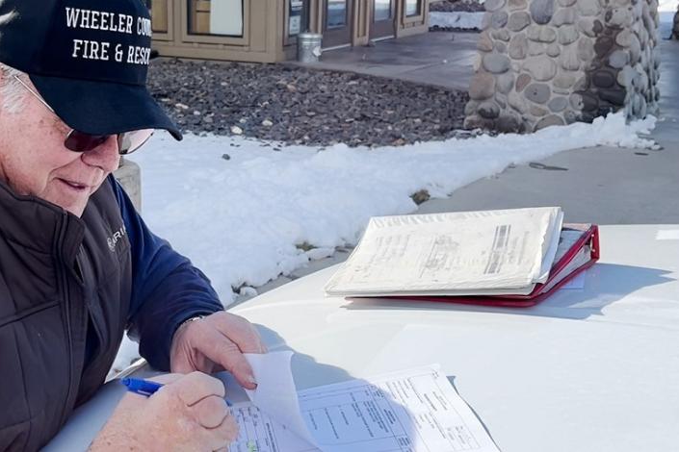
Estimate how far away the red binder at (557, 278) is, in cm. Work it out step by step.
Edges: (414, 299), (596, 225)
Actual size ≈ 36.8 cm
Apparent size = √((596 - 414)² + (299 - 225)²) = 196 px
Focal length ≈ 1080 px
Depth = focal length · actual size / apparent size = 1080 · 36.8 / 196 = 202.8 cm
